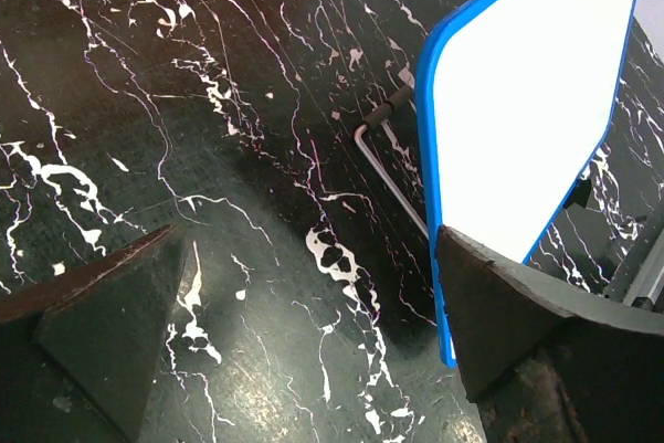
Along the gripper's pointing direction, the whiteboard at pixel (517, 78) lies ahead of the fingertips by 9.0 cm.
The left-right offset of the whiteboard at pixel (517, 78) with respect to the end effector is 10.0 cm to the right.
